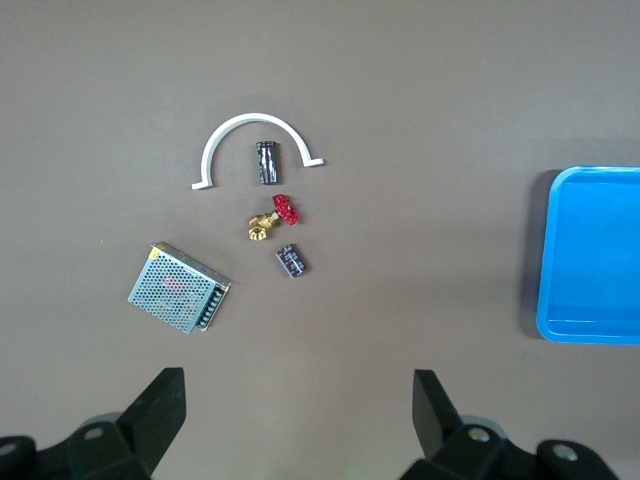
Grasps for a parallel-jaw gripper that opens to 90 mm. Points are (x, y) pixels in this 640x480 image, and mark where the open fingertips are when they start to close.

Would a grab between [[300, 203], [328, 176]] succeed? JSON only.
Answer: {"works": false, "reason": "misses"}

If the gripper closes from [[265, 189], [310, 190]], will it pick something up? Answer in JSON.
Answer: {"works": false, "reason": "slips"}

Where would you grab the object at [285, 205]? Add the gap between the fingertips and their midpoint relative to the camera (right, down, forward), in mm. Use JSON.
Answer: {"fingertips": [[276, 215], [297, 200]], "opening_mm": 40, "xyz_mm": [-54, -54, 586]}

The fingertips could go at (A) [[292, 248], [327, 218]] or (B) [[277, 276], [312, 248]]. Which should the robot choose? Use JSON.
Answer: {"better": "B", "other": "finger_hits_object"}

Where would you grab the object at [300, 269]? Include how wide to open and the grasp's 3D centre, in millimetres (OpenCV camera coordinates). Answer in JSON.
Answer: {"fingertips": [[279, 267], [305, 251]], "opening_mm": 48, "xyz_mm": [-48, 24, 608]}

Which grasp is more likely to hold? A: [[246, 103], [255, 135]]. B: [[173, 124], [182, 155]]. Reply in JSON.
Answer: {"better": "A", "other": "misses"}

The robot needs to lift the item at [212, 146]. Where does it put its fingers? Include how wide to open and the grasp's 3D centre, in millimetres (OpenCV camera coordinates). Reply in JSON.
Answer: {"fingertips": [[245, 109], [249, 129]], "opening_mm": 30, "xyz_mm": [-113, -187, 580]}

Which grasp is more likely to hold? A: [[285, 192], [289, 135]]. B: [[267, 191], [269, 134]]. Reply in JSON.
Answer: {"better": "B", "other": "misses"}

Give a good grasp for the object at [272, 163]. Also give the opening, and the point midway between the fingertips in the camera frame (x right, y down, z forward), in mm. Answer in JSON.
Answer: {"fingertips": [[255, 164], [284, 162]], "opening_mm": 44, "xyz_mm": [-81, -122, 588]}

